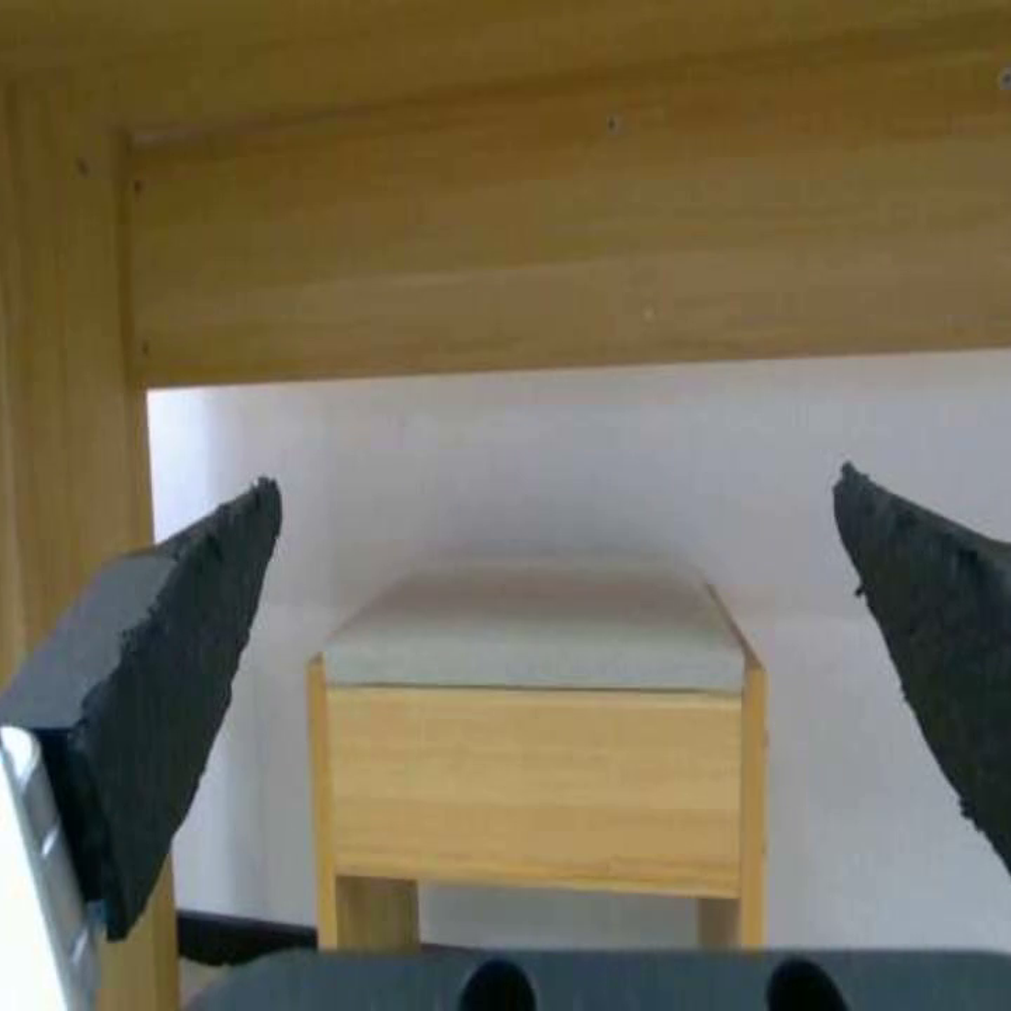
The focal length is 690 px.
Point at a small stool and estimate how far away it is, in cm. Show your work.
Pixel: (539, 725)
Opposite edges: (313, 757), (765, 753)
Size in the image = √((765 - 313)² + (757 - 753)²) = 452 px
Physical size ≈ 34.3 cm
Distance from the camera = focal length · physical size / size in the image = 690 · 34.3 / 452 = 52.4 cm
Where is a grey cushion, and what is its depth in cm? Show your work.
Pixel: (539, 622)
Opposite edges: (353, 619), (730, 628)
Size in the image = √((730 - 353)² + (628 - 619)²) = 377 px
Physical size ≈ 30.4 cm
Distance from the camera = focal length · physical size / size in the image = 690 · 30.4 / 377 = 55.6 cm
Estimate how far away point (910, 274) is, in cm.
60.3
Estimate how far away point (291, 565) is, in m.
0.84
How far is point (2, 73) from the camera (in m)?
0.59
